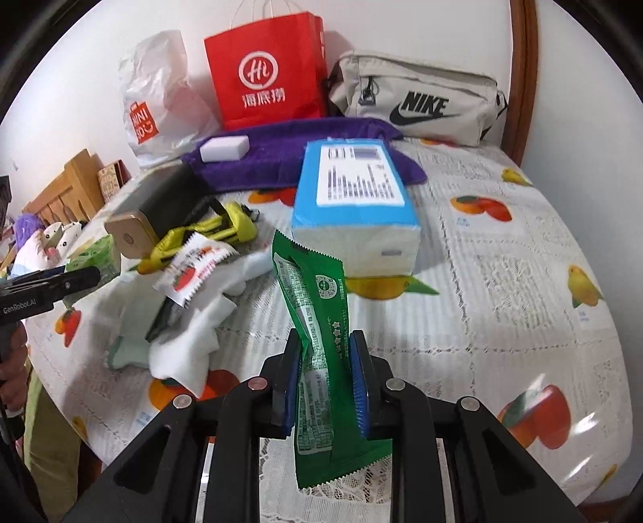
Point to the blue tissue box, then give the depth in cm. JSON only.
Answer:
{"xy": [354, 201], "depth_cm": 17.0}

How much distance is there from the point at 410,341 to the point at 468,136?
0.46 metres

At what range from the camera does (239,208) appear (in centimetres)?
22.7

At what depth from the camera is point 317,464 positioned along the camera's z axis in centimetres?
7.7

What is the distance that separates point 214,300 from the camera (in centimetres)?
15.6

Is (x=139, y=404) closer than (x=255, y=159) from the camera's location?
Yes

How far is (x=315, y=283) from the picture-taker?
0.11m

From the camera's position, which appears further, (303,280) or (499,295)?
(499,295)

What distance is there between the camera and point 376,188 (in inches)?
7.11

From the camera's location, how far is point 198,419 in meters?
0.06

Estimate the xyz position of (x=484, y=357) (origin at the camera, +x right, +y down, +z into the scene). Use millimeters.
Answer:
(110, 58, 141)

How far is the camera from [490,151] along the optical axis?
0.40 m

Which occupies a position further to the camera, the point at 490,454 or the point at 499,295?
the point at 499,295

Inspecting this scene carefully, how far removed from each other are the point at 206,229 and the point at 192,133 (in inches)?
14.91

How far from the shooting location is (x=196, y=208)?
0.30 m

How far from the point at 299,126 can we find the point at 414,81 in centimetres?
24.1

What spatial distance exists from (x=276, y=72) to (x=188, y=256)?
422mm

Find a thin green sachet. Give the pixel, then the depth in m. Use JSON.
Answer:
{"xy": [318, 322], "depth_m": 0.103}

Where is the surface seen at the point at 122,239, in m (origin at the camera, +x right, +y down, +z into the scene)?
(-0.244, -0.042, 0.219)
